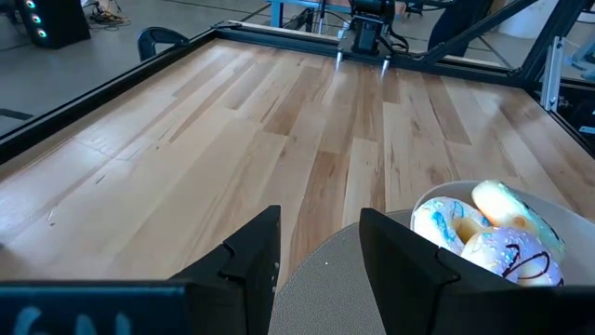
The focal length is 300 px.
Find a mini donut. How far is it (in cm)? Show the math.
Position in the image: (505, 249)
Edge pixels: (475, 235), (561, 276)
Apparent span = √((561 − 475)² + (276 − 235)²) = 95 px
Actual span ≈ 6.7 cm
Depth = focal length × actual span ÷ apparent span = 300 × 6.7 ÷ 95 = 21.2 cm
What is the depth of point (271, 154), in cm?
38.1
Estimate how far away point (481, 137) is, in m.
0.472
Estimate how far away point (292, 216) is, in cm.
30.1
